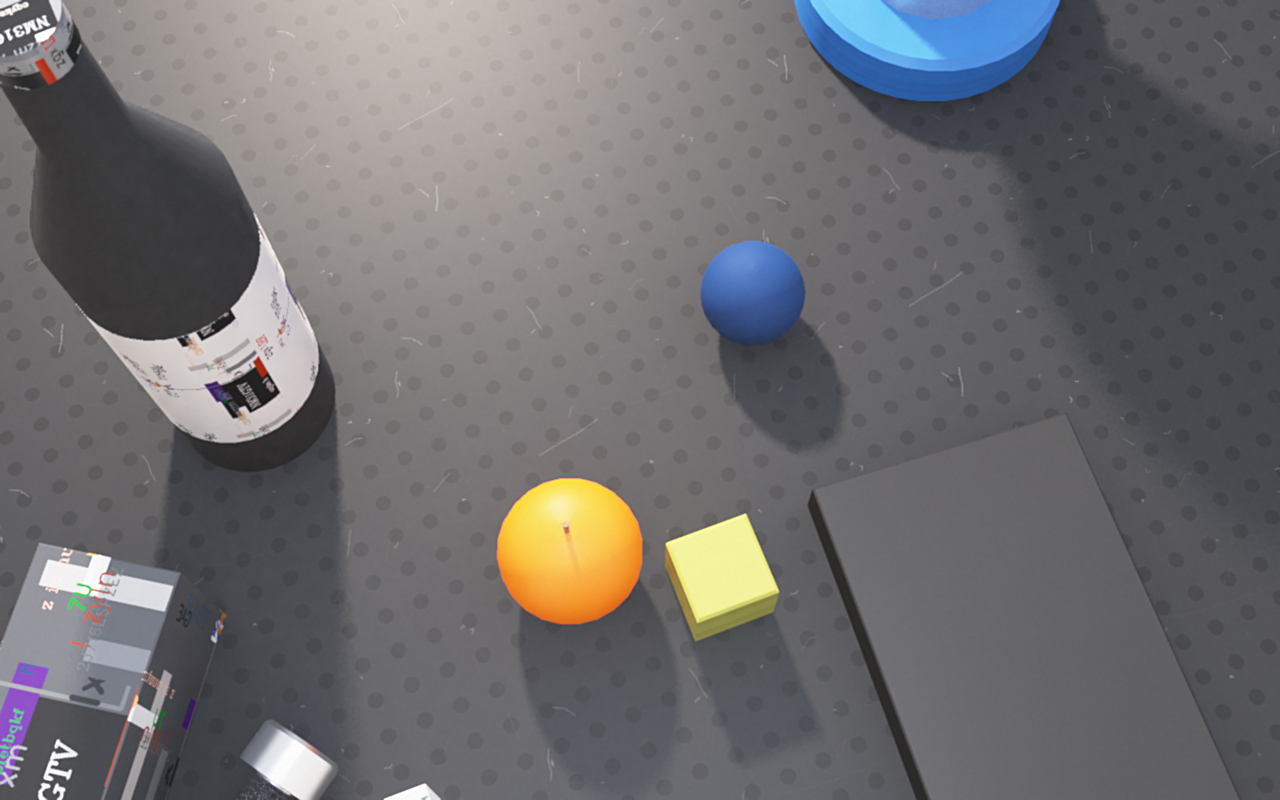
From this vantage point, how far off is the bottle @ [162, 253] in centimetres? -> 53.0 cm.
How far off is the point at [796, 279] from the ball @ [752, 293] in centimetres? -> 2.5 cm.
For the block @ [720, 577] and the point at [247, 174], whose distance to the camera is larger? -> The point at [247, 174].
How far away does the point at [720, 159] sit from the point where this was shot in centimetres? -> 77.4 cm.
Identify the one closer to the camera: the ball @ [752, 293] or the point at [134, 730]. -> The point at [134, 730].
